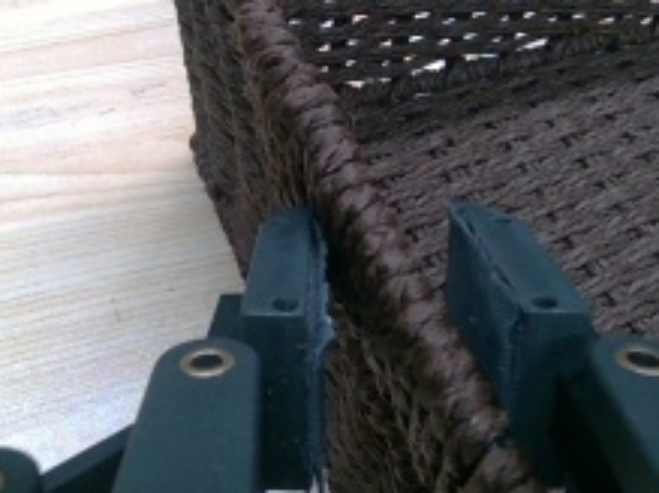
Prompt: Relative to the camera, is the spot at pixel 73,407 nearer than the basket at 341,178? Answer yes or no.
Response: no

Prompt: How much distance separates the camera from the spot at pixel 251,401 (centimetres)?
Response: The depth is 6.5 cm.

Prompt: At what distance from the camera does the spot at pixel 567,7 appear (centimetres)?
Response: About 24.4 cm from the camera.

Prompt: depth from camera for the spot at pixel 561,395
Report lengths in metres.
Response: It's 0.076 m away.

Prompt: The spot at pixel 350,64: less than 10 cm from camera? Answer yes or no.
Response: no

